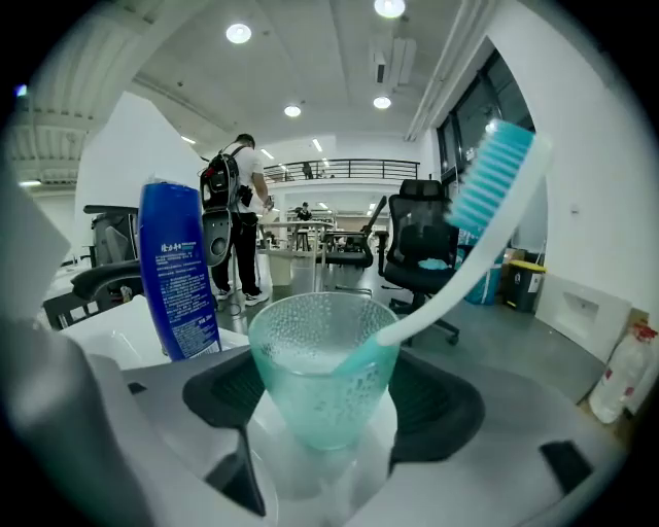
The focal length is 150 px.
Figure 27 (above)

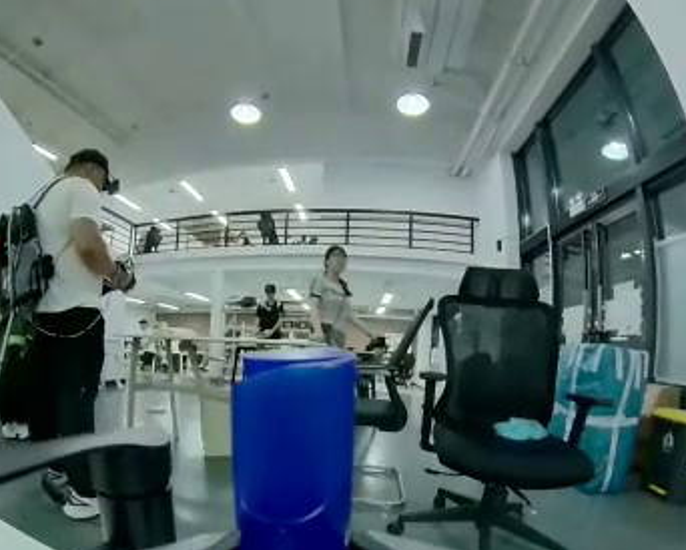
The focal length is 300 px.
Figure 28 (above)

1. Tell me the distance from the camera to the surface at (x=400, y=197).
6.22 m
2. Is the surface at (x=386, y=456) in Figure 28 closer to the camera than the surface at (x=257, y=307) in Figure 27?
Nope
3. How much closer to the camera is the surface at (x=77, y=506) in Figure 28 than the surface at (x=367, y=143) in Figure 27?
4.01 m
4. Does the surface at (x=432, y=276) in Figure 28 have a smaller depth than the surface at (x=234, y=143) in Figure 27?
Nope
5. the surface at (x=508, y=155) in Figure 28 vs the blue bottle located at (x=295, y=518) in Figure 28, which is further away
The surface at (x=508, y=155) in Figure 28
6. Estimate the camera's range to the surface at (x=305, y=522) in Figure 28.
0.06 m
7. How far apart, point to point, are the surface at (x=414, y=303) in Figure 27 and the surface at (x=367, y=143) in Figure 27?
6.08 m
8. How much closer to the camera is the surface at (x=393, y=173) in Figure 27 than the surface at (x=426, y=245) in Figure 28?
1.27 m
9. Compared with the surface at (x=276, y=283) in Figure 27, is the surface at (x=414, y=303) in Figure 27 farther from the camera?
Nope
